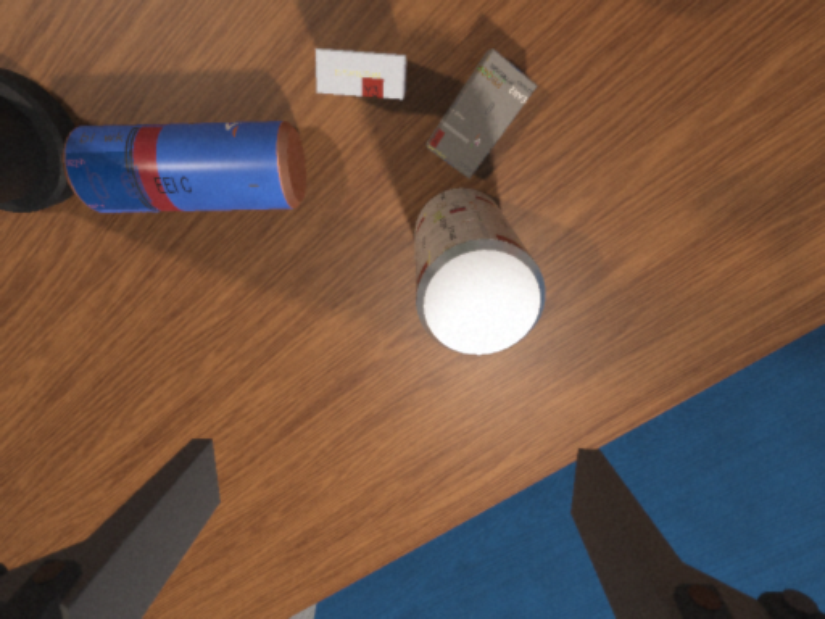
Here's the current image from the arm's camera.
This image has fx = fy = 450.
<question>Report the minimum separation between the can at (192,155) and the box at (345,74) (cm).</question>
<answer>3.1</answer>
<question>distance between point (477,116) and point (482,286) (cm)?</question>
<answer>12.0</answer>
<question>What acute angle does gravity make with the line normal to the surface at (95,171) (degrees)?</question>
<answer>8</answer>
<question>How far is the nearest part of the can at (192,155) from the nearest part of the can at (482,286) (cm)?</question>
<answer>7.9</answer>
